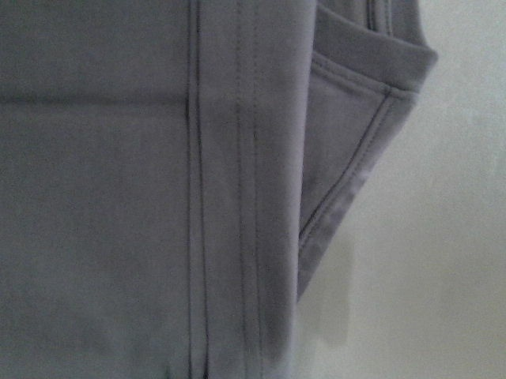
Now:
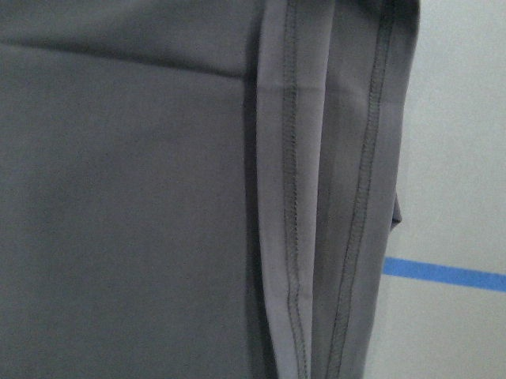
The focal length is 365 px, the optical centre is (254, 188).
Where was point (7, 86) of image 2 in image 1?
out of view
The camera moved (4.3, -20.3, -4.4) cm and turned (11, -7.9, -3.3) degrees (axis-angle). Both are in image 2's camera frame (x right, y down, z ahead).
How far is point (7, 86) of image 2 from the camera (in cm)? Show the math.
Same point in image 1: out of view, so can't triangulate
Depth: about 19.2 cm
